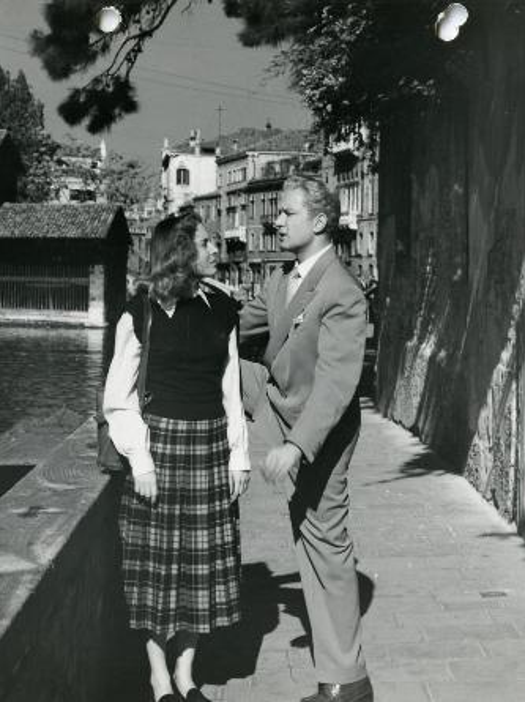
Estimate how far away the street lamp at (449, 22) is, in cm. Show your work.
Edge pixels: (461, 4), (439, 39)
Physical span ≈ 27.8 cm
Span in pixels = √((461 - 439)² + (39 - 4)²) = 41 px
Focal length ≈ 1260 px
Distance from the camera = focal length × physical span / span in pixels = 1260 × 27.8 / 41 = 854.3 cm
